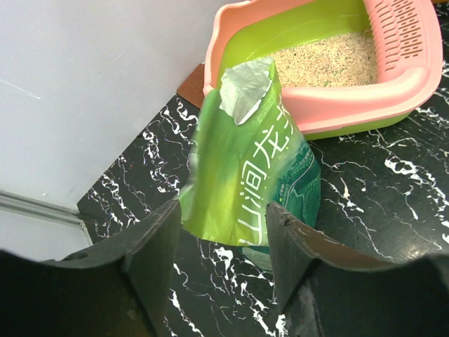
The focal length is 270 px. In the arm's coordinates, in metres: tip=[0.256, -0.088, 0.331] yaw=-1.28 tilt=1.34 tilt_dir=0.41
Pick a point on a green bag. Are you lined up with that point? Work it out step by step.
Green bag: pixel (253, 159)
Spot straight below the gripper: (319, 267)
Gap right in the image ≈ -0.029 m
Gap up in the image ≈ 0.098 m
Image right, in the arm's axes = (cos(yaw), sin(yaw)) = (cos(-1.28), sin(-1.28)) = (0.287, -0.958)
Image up, in the arm's axes = (-sin(yaw), cos(yaw)) = (0.958, 0.287)
Move = gap right × image right + gap up × image up = -0.029 × (0.287, -0.958) + 0.098 × (0.958, 0.287) = (0.086, 0.056) m
New position = tip + move = (0.256, -0.088) + (0.086, 0.056) = (0.342, -0.032) m
Distance to move = √(0.086² + 0.056²) = 0.103 m
Lined up (within 0.02 m)? 0.103 ≥ 0.02, so no
